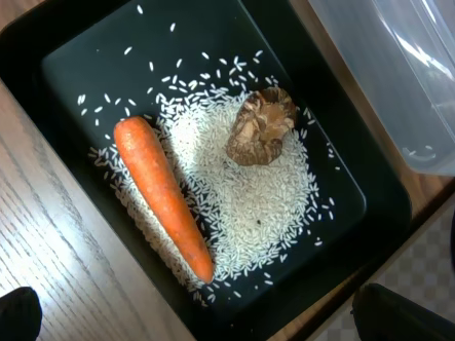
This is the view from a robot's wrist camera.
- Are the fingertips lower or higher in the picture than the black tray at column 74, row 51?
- The fingertips are lower in the picture.
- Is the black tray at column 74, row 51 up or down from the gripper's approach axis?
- You'd move up.
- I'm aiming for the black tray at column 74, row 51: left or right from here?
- I'm going with left.
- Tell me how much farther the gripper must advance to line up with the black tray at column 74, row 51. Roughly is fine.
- 19 cm more.
